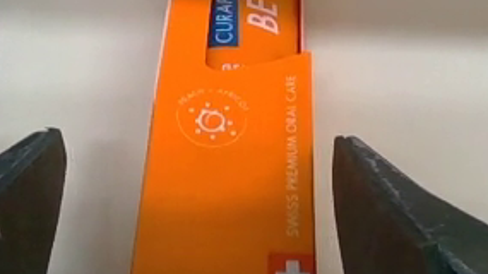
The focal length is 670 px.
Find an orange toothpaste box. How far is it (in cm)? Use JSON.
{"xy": [225, 268], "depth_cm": 12.8}
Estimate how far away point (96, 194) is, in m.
0.170
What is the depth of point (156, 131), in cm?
14.7
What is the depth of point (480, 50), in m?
0.209
